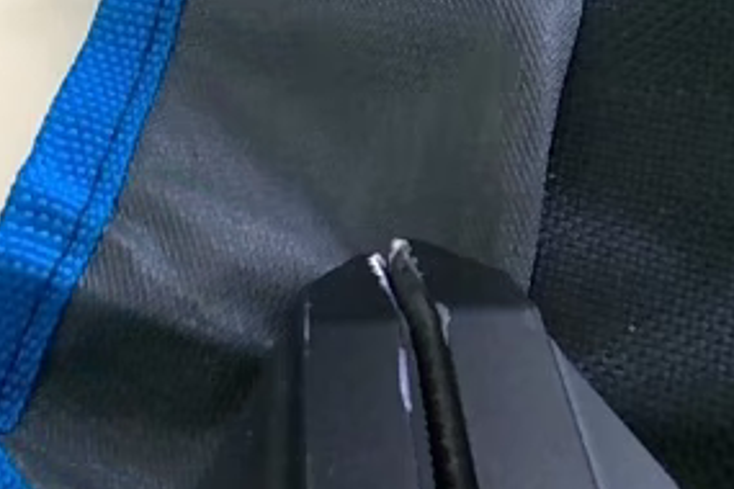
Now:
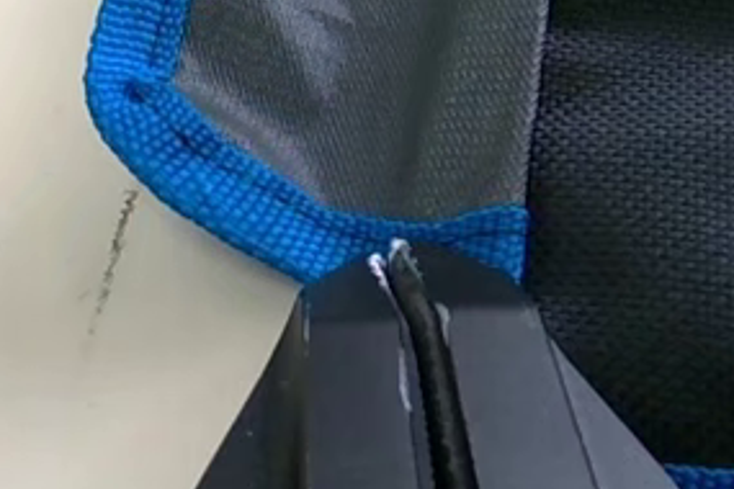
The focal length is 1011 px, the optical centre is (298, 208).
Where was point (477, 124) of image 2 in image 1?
out of view
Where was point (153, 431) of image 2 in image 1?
out of view
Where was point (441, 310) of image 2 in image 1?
on the gripper
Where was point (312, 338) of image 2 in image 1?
on the gripper
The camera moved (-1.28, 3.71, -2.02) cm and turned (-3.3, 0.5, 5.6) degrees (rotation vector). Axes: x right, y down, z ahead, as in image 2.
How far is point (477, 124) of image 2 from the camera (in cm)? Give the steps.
In image 1: out of view, so can't triangulate
Depth by eye ≈ 11.0 cm
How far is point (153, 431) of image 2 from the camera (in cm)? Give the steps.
In image 1: out of view, so can't triangulate
Depth by eye ≈ 10.5 cm
